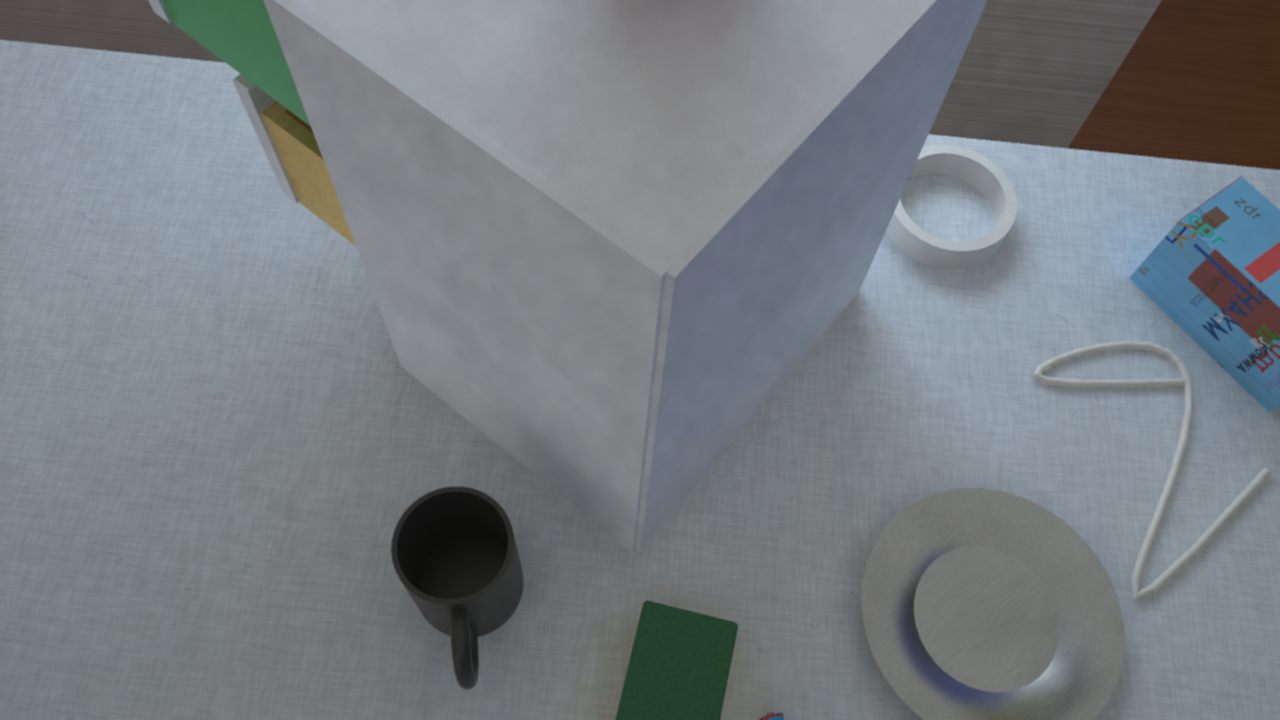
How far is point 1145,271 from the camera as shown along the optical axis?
0.74 meters

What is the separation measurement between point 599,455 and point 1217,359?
1.485 ft

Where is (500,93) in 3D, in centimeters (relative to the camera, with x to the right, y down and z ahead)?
(-5.1, -9.8, 39.0)

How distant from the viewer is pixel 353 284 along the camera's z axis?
2.392 feet

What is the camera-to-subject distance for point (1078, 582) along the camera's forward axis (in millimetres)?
642

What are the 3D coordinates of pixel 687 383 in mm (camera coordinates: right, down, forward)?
(21, 10, 472)

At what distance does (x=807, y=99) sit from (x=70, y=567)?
0.52 meters

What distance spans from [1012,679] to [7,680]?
58.1cm

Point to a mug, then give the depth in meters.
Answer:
(459,563), 0.641 meters

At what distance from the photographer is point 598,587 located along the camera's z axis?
64.2 cm

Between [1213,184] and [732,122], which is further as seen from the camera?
[1213,184]

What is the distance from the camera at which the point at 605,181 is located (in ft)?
1.23

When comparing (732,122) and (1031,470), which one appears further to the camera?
(1031,470)

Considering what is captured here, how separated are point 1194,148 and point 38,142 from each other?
155.7 cm

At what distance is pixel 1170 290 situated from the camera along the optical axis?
726 mm

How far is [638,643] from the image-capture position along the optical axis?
1.962 ft

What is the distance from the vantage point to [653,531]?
64.5cm

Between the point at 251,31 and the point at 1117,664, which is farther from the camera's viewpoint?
the point at 1117,664
